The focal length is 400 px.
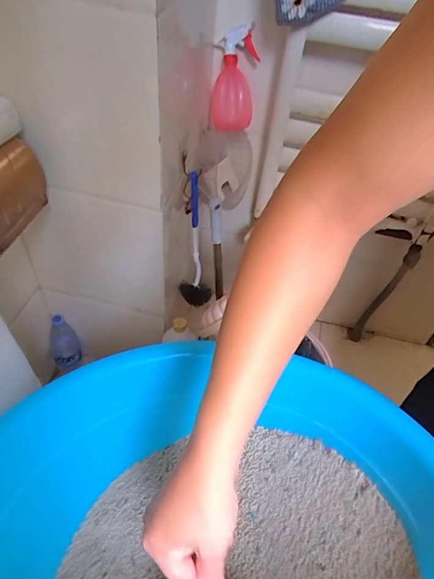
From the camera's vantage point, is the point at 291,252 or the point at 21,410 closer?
the point at 291,252

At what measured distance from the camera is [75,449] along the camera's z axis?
0.465 meters

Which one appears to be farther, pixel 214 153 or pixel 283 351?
pixel 214 153

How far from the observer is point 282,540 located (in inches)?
15.96

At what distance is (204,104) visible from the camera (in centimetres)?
90.5

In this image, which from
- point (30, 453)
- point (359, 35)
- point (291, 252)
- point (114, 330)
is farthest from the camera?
point (114, 330)

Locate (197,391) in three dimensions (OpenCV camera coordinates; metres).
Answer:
(-0.027, 0.139, 0.550)

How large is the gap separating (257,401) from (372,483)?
0.692 ft

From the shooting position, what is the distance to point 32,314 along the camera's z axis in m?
1.003

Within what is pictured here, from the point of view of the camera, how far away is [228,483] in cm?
30.9

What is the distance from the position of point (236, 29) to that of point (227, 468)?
0.878 m

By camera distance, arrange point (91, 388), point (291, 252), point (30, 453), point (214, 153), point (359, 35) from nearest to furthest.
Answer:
1. point (291, 252)
2. point (30, 453)
3. point (91, 388)
4. point (359, 35)
5. point (214, 153)

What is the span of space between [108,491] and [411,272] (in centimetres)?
86.7

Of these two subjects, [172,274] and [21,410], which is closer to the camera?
[21,410]

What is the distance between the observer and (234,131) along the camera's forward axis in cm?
90.8

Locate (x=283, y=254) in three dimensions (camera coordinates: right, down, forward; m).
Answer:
(0.051, -0.026, 0.308)

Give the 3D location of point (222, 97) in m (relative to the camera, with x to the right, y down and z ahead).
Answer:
(0.012, -0.427, 0.897)

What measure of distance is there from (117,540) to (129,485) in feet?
0.202

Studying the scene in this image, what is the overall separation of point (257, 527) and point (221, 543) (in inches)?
5.51

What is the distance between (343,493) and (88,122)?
0.781 m

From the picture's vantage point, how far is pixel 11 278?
0.886 meters

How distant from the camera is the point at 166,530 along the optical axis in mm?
297

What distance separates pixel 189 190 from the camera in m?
0.883
